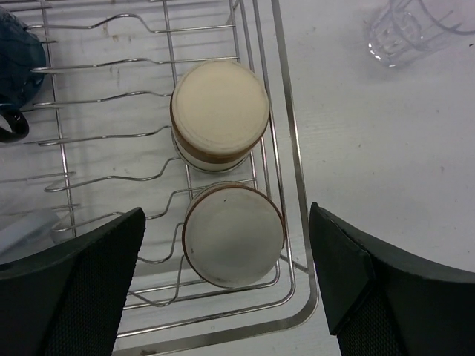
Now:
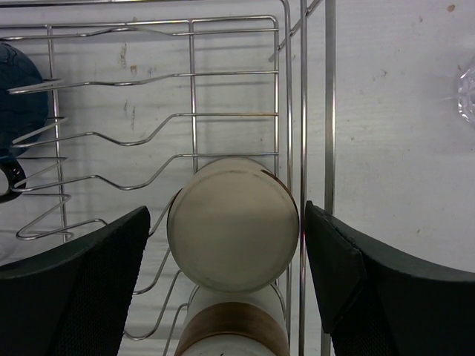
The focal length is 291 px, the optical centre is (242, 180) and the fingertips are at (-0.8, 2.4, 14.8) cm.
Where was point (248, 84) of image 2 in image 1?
[212, 43]
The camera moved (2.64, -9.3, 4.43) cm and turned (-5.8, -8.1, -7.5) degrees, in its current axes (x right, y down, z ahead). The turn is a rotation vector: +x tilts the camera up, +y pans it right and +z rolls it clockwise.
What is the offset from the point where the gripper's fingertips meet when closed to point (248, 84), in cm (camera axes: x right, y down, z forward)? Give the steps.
Same point in image 1: (212, 43)
Lens distortion: small
Corrected for the turn = (212, 43) rotated by (5.8, 8.1, 7.5) degrees = (274, 5)
Shift in y = 5 - 84 = -79 px
Pixels from centre = 5 - 180 = -175 px
Depth = (focal length × move down - pixels from centre × move ahead) / shift = (291 × (-9.3) - (-175) × 4.43) / (-79) = (-2706.3 - (-775.25)) / (-79) = -1931.05 / (-79) = 24.4 cm
Right of the camera = (x - centre x) × depth / focal length = (248 - 242) × 24.4 / 291 = 0.5 cm
Down from the camera = (y - centre y) × depth / focal length = (84 - 180) × 24.4 / 291 = -8.0 cm
Offset = (right, down, depth) - fingertips = (0.5, -8.0, 24.4) - (-0.8, 2.4, 14.8) = (1.3, -10.4, 9.6) cm
Between the fingers? no
